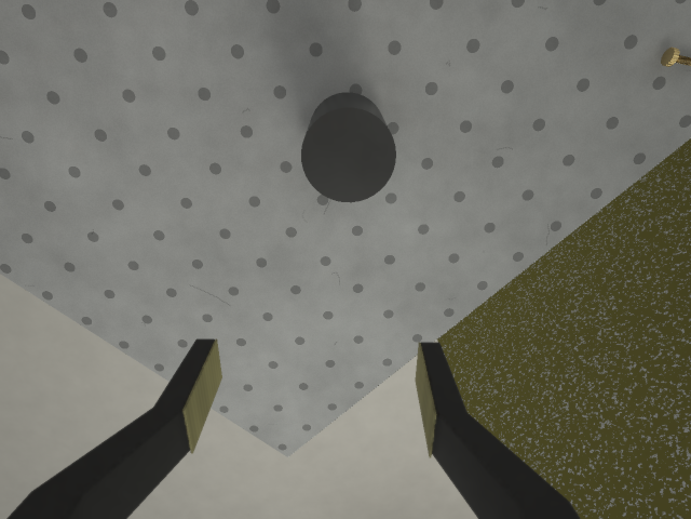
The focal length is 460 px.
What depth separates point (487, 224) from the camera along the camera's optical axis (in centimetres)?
30.4

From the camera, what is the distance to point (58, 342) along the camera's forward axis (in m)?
1.293

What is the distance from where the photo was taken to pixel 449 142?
28.0cm

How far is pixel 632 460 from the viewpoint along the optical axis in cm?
53.4

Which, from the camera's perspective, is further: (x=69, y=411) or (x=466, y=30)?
(x=69, y=411)

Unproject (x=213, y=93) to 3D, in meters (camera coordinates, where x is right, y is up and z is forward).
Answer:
(-0.077, 0.096, 0.267)

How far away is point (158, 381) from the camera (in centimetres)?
135.7

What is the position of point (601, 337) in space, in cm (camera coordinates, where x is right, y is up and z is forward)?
(37.4, -11.4, 67.2)

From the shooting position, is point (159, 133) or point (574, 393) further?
point (574, 393)

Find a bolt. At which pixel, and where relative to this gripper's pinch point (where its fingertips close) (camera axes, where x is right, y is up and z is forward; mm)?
(674, 57), offset (188, 142, 103)

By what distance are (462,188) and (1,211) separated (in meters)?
0.297

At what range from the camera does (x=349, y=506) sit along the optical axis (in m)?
1.609

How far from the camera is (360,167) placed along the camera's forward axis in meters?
0.224

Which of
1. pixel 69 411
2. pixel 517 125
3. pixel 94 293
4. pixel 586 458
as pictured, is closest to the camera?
pixel 517 125

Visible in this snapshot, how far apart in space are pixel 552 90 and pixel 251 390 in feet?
0.975

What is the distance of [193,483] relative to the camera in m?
1.552

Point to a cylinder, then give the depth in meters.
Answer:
[348,148], 0.220 meters

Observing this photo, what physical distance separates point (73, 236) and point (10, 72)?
10.1cm

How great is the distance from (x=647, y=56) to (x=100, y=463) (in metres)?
0.317
